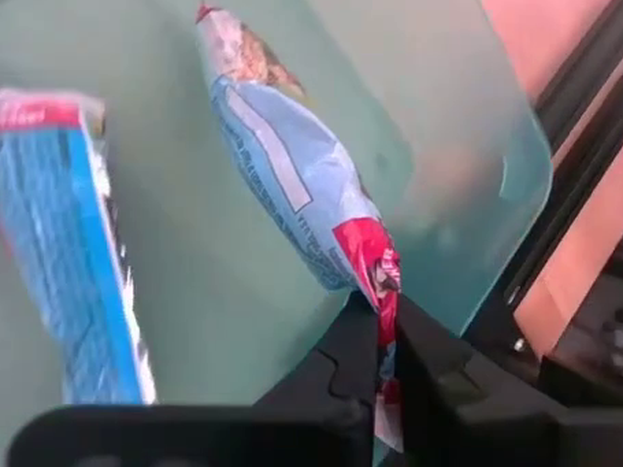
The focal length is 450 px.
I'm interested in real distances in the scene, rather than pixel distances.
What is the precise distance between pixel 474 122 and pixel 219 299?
0.541ft

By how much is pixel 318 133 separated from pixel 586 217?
28.9 centimetres

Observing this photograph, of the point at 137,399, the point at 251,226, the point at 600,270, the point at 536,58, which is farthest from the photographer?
the point at 600,270

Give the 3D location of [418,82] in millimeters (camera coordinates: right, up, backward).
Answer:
(53, 74, -214)

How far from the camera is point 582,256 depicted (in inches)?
12.61

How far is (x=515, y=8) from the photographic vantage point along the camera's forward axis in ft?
0.784

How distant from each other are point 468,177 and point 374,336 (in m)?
0.196

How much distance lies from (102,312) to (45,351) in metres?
0.048

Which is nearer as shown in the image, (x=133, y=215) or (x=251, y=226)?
(x=133, y=215)

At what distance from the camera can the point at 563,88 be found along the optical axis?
25.7cm

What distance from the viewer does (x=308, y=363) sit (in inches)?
2.61

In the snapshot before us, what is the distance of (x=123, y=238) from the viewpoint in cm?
16.0

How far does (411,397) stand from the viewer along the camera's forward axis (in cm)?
7.4

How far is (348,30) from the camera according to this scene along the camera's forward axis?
189 mm

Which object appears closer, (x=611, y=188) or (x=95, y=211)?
(x=95, y=211)

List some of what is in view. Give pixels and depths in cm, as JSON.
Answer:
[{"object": "light-blue granola bar", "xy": [292, 173], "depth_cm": 9.7}]

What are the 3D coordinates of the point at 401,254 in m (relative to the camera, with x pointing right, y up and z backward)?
(0.048, -0.011, -0.230)

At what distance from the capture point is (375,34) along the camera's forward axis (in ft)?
0.645
